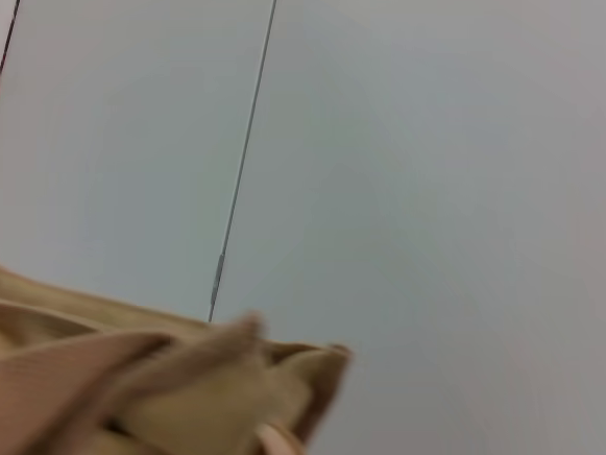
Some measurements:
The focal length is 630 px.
Between the spot at pixel 373,316 and the spot at pixel 208,193, the one more in the foreground is the spot at pixel 373,316.
In this image, the depth of the spot at pixel 499,36 is roughly fifty centimetres.
Seen from the camera, the spot at pixel 365,12 lies at a depth of fifty-six centimetres.
The spot at pixel 443,140 lies at roughly fifty centimetres from the camera.
The range from the camera to the spot at pixel 485,344 is forty-six centimetres.
The distance from the camera to the spot at pixel 413,417 comes out to forty-seven centimetres.
